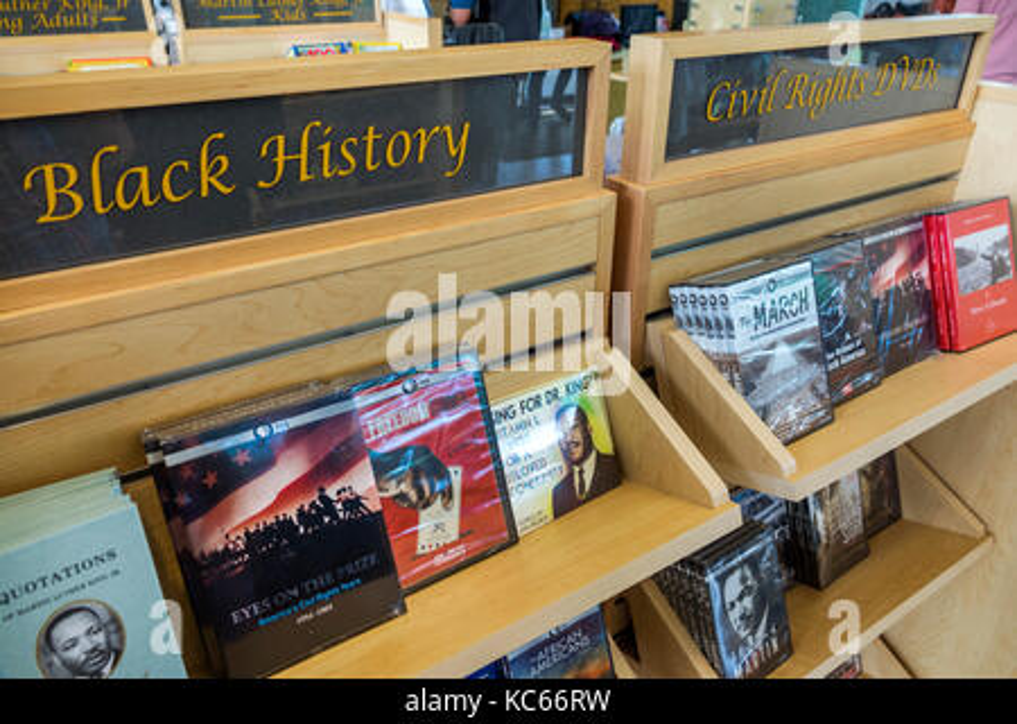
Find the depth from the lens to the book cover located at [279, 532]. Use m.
0.838 metres
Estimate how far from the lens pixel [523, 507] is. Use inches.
38.8 inches
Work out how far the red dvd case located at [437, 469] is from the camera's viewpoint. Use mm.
921 millimetres
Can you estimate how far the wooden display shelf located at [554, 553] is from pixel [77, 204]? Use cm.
51.1 centimetres
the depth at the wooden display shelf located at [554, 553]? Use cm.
94.8 centimetres
